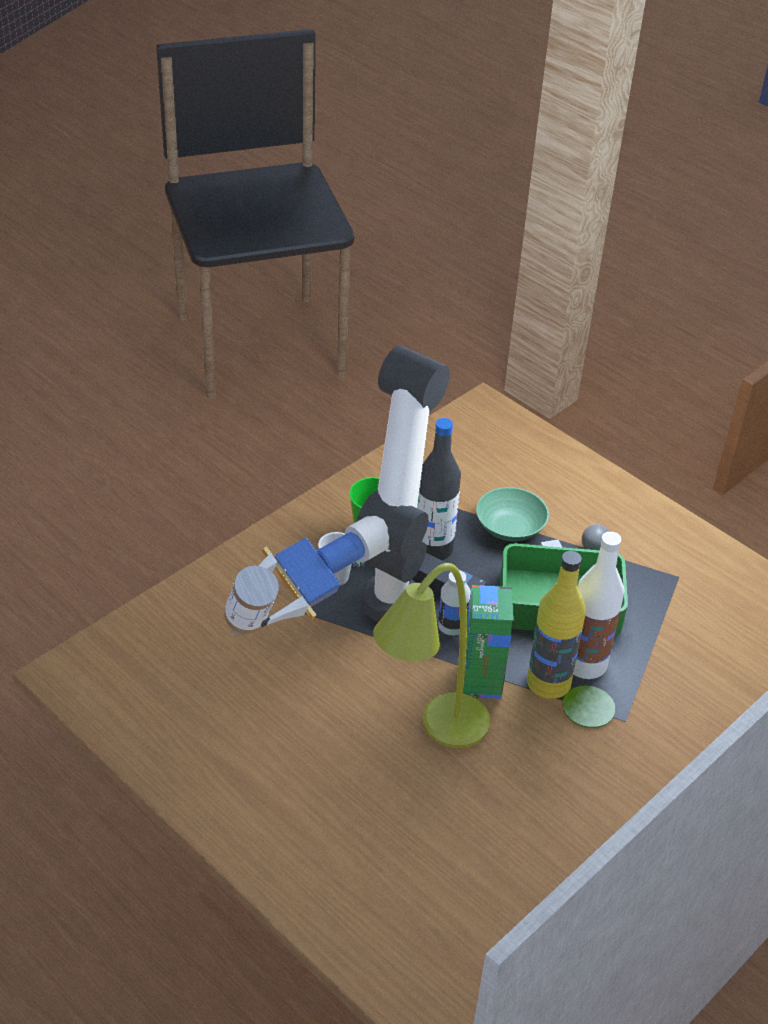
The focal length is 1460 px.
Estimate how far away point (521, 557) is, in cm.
266.4
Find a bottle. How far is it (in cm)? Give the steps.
Position in the image: (557, 633)
Opposite edges: (537, 620), (582, 628)
Size in pixels = √((582 - 537)² + (628 - 620)²) = 46 px
Actual size ≈ 7.4 cm
Depth = focal length × actual size / size in pixels = 1460 × 7.4 / 46 = 234.9 cm
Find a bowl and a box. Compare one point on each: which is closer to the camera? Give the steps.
Bowl: at (512, 513), depth ≈ 279.6 cm
Box: at (488, 640), depth ≈ 236.6 cm
Depths: 236.6 < 279.6
Closer: box
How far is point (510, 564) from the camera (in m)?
2.677
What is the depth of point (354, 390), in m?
4.100
